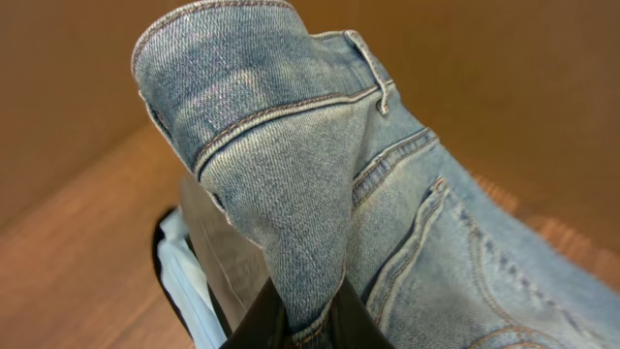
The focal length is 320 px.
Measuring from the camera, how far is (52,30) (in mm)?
250

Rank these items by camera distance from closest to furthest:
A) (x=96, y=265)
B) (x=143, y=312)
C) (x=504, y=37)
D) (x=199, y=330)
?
1. (x=504, y=37)
2. (x=199, y=330)
3. (x=143, y=312)
4. (x=96, y=265)

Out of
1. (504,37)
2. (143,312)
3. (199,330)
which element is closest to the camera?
(504,37)

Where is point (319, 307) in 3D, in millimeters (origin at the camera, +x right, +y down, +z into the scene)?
(3, 32, 74)

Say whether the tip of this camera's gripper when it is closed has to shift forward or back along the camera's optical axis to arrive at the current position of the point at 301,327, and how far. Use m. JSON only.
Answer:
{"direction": "back", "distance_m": 0.022}

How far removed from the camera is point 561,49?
0.661 ft

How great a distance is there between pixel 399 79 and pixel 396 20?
0.06 meters

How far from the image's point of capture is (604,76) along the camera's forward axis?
0.646 ft

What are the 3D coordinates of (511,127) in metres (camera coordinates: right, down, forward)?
(0.169, -0.038, 0.258)

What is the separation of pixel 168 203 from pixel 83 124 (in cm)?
11.5

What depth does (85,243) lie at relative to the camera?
29.5 cm

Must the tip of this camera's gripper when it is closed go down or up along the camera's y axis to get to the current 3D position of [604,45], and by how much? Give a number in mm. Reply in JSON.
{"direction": "up", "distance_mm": 111}

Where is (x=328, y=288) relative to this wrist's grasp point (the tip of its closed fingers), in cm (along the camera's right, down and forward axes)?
(0.6, -0.6, -1.7)

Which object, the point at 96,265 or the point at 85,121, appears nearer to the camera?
the point at 96,265

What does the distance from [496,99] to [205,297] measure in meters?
0.28

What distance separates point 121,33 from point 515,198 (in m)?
0.41

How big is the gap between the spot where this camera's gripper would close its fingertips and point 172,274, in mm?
202

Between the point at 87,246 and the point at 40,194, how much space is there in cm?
8.1

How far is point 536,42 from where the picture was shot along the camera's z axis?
208mm

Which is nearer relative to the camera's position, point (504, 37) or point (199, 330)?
point (504, 37)

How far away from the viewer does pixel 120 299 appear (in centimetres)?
26.9

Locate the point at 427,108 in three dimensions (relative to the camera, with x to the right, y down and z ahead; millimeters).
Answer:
(116, -62, 301)

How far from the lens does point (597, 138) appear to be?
0.22 m

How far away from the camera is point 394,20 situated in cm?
26.6

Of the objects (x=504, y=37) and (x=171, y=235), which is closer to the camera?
(x=504, y=37)

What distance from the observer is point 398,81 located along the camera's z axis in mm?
305
